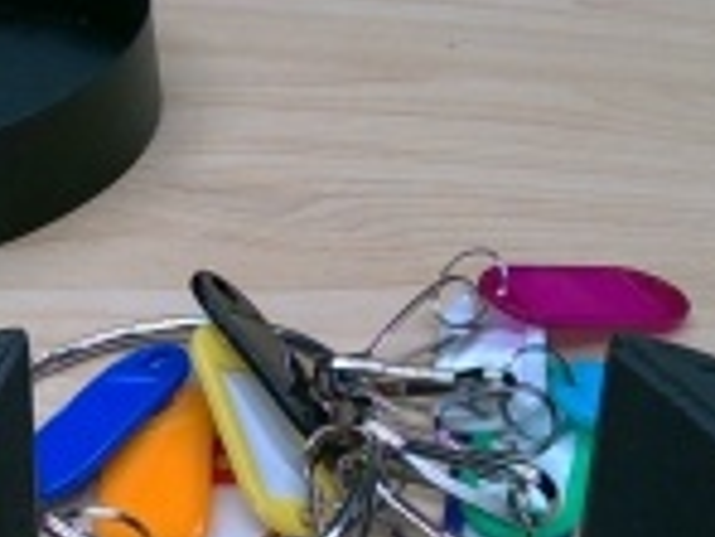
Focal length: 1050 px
Find the depth of the spot at (533, 31). Measure in centimetres. A rough figure will do.
Answer:
35 centimeters
Find the depth of the spot at (374, 229). Measure in centimetres. A rough figure will do.
Answer:
26 centimeters
Find the depth of the spot at (340, 292). Measure in centimetres. A rough figure will do.
Answer:
24 centimeters
Find the depth of the spot at (326, 113). Measure in centimetres. A rough figure will do.
Answer:
31 centimeters
